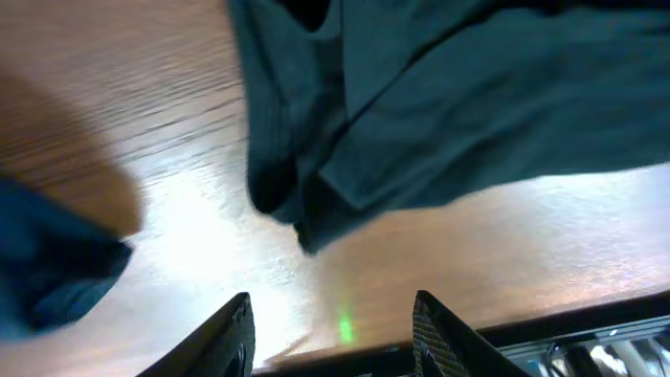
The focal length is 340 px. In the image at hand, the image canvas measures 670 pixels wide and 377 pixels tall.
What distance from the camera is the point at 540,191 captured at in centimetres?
22.0

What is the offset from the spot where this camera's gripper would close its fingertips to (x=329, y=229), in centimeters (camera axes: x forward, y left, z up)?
(8.2, 0.3, 1.3)

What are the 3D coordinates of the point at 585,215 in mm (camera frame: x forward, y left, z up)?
(244, -180, -19)

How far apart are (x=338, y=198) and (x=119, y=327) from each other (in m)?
0.252

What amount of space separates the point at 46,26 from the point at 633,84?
0.260 m

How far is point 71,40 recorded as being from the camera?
132mm

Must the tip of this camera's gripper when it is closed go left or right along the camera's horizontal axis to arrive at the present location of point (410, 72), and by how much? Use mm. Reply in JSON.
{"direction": "right", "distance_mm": 34}

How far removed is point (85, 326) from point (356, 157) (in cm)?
28.7

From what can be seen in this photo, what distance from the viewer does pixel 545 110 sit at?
17.2 centimetres

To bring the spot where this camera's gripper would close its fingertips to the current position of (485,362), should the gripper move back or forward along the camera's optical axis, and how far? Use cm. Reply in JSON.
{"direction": "back", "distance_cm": 3.7}

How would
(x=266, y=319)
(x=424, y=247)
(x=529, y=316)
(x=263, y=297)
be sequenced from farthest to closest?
1. (x=529, y=316)
2. (x=266, y=319)
3. (x=263, y=297)
4. (x=424, y=247)

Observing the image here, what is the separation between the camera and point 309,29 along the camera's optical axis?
134 millimetres

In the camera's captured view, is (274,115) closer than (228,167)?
Yes

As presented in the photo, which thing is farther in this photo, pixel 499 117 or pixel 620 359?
pixel 620 359

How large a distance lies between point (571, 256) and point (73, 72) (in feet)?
1.160

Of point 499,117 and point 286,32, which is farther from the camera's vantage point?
point 499,117

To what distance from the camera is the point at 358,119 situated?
0.164 m

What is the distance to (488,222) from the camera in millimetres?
238

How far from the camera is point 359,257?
253 mm

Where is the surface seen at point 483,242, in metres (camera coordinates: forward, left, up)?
(0.256, -0.111, -0.040)

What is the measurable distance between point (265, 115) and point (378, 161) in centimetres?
6.1

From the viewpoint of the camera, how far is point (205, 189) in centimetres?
19.2

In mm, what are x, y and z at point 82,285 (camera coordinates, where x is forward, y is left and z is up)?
(174, 131, -50)

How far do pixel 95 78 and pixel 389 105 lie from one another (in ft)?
0.422

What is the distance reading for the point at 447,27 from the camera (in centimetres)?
14.0

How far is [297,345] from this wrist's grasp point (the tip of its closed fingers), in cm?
29.4

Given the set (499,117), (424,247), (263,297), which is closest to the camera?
(499,117)
